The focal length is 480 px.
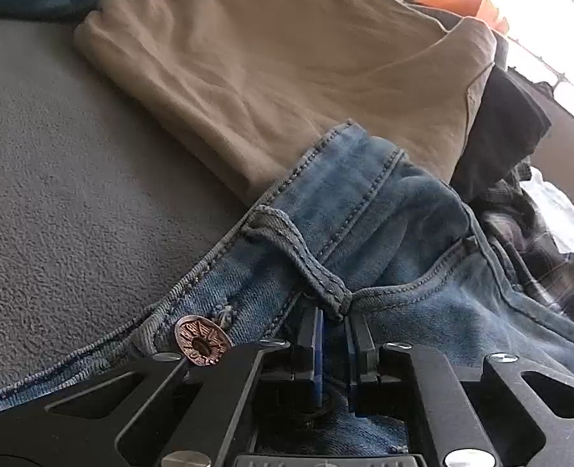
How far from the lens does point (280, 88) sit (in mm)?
285

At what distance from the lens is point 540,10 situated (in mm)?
1714

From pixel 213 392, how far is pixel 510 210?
0.335 meters

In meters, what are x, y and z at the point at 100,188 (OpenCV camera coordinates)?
(-0.071, -0.016, 0.172)

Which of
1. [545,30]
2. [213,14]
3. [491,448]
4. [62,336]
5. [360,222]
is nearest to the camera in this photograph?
[491,448]

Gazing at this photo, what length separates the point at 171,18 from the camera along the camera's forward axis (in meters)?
0.282

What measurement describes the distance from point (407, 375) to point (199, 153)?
15.5cm

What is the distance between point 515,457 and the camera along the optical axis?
7.1 cm

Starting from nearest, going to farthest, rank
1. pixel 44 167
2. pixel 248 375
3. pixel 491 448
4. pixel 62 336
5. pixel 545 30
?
pixel 491 448 < pixel 248 375 < pixel 62 336 < pixel 44 167 < pixel 545 30

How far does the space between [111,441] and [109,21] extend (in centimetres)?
25.1

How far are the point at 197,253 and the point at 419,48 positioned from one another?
10.07 inches

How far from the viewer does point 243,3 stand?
0.321 meters

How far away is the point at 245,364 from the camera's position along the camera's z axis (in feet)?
0.321

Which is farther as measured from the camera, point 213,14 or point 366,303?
point 213,14

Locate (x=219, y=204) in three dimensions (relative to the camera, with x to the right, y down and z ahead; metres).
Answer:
(-0.029, -0.012, 0.204)

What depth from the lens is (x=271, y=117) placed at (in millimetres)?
250

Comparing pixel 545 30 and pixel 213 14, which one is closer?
pixel 213 14

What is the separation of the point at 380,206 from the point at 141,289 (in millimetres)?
105

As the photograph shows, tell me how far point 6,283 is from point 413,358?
0.111 m

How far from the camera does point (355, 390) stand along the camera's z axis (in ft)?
0.343

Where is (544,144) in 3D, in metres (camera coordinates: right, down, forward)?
(0.768, -0.264, 1.277)

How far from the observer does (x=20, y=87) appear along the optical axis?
0.190 m

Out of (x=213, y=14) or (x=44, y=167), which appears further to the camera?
(x=213, y=14)
